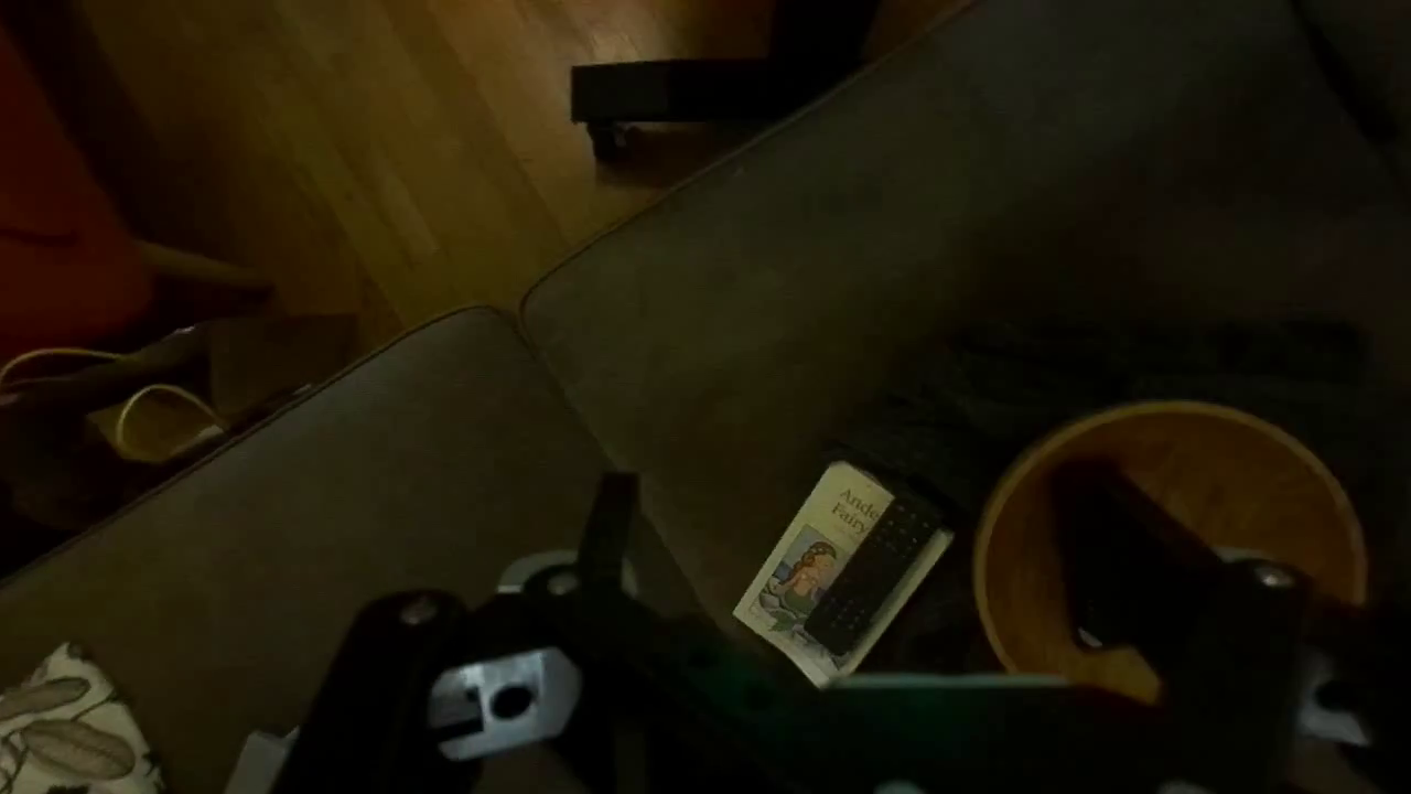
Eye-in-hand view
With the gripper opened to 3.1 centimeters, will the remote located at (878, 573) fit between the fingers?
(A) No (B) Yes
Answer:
(A) No
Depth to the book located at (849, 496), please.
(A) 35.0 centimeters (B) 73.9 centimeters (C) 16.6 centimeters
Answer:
(B) 73.9 centimeters
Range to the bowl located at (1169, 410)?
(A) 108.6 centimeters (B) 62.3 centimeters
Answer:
(B) 62.3 centimeters
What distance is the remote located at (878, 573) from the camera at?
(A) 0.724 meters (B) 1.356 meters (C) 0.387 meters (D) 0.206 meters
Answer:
(A) 0.724 meters
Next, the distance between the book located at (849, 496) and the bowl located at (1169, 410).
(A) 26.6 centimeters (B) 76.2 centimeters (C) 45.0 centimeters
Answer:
(A) 26.6 centimeters
